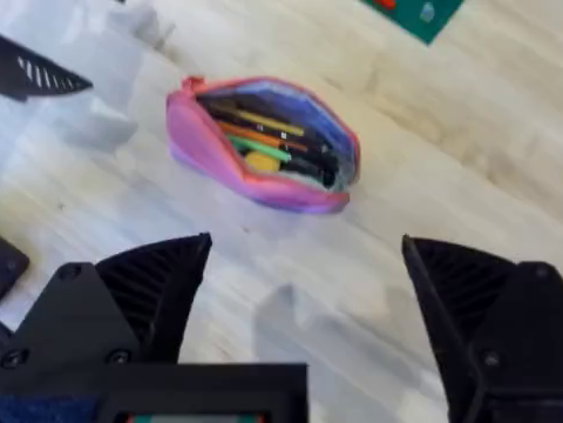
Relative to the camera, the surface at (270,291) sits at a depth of 0.486 metres.
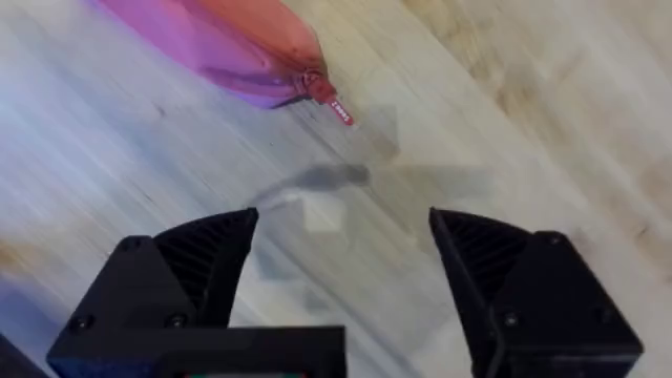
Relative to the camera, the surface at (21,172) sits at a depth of 0.328 metres.
